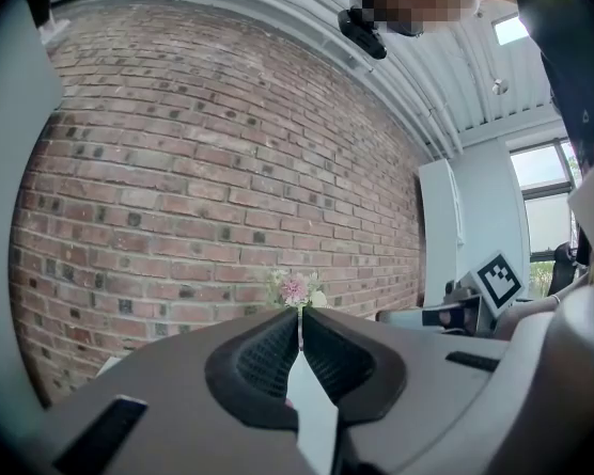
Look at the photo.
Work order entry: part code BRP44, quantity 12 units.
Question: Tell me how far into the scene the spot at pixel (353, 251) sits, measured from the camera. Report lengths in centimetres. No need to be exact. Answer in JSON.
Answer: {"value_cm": 75}

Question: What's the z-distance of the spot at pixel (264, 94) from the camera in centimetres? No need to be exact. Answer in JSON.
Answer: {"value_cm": 55}

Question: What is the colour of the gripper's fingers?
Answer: The gripper's fingers are black.

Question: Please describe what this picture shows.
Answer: The picture shows a wide-angle view from a gripper with flowers just beyond its fingertips, facing a brick wall, with a window and a black-and-white square marker on the right.

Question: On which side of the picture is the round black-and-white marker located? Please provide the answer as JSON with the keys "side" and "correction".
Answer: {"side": "right", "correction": "The black-and-white marker is square, not round."}

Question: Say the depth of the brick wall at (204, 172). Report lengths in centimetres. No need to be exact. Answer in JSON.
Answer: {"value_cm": 44}

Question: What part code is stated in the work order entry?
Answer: The part code stated in the work order entry is BRP44.

